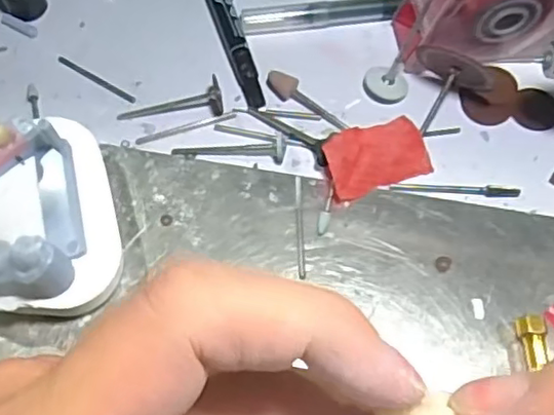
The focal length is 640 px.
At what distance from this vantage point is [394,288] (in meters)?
0.244

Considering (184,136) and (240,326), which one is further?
(184,136)

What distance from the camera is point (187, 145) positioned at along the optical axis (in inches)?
10.69

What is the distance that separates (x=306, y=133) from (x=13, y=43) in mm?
142

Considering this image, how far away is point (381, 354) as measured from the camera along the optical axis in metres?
0.116

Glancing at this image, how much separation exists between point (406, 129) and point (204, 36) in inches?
4.07

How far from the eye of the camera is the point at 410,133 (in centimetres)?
26.5

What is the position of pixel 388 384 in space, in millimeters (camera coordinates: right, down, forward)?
(20, 32, 116)

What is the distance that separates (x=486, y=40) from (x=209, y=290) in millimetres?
212

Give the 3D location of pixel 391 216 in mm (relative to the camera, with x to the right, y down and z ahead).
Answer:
(45, 3, 258)

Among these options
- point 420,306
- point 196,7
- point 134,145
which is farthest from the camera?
point 196,7

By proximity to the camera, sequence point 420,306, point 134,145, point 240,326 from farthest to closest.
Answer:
point 134,145, point 420,306, point 240,326

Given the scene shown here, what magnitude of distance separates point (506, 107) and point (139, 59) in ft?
0.531

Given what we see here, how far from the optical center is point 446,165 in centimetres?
26.9

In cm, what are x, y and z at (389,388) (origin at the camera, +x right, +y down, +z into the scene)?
(2.0, 3.2, 11.6)

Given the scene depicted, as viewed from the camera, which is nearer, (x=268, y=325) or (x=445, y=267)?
(x=268, y=325)

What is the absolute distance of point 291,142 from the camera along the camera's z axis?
27.0 centimetres

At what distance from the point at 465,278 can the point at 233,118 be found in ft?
0.377

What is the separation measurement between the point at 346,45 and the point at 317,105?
3.5 cm

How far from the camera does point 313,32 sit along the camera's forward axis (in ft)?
0.970

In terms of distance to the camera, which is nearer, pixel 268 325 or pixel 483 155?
pixel 268 325

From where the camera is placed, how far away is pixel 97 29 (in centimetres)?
29.8

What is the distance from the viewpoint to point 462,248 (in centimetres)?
25.3
